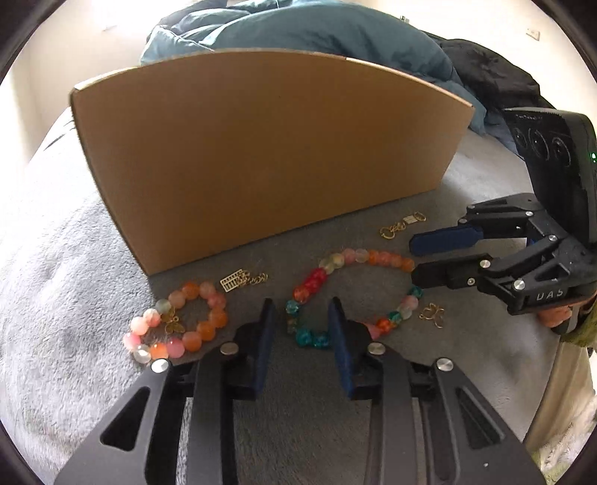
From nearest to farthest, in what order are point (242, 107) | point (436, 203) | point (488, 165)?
point (242, 107) → point (436, 203) → point (488, 165)

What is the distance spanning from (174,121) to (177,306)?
0.303 feet

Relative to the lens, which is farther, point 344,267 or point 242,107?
point 344,267

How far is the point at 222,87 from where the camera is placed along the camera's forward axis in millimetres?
66

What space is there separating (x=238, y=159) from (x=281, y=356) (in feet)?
0.312

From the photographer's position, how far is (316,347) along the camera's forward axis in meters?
0.109

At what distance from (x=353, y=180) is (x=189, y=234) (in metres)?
0.109

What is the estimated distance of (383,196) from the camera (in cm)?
18.2

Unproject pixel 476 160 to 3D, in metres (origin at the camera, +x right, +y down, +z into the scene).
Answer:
(0.377, -0.195, 0.351)

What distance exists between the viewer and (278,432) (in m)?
0.079

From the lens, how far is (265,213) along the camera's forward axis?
0.437 ft

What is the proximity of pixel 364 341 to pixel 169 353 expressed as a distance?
0.091 m

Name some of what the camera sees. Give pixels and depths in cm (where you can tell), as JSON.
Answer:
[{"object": "small gold earring", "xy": [433, 314], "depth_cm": 12.7}, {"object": "smaller pink-and-orange bead bracelet", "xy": [177, 323]}, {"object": "grey blanket", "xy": [56, 261]}, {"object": "long multicoloured bead necklace", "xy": [349, 289]}, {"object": "cardboard box", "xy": [261, 149], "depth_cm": 9.7}, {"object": "gold keyring chain", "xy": [403, 224]}]

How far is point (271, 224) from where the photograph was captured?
0.472 feet

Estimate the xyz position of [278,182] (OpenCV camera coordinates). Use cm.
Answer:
(-1.1, -3.7, 11.9)

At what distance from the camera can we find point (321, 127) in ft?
0.331

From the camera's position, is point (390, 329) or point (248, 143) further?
point (390, 329)

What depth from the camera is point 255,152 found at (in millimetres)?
97
